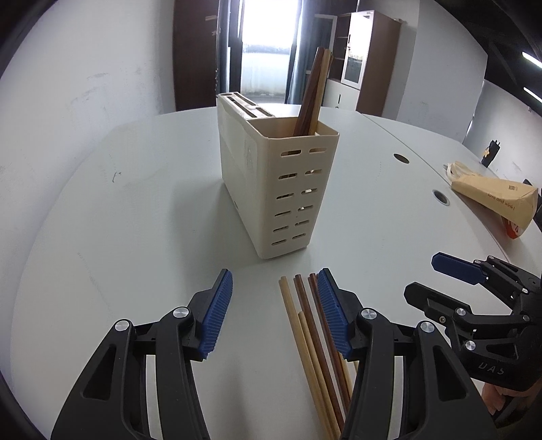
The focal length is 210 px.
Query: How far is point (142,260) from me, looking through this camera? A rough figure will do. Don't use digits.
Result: twenty-three centimetres
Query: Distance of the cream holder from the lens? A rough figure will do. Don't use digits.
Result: seventeen centimetres
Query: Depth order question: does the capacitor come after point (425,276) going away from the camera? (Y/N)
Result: no capacitor visible
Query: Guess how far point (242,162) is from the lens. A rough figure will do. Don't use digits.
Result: twenty-one centimetres
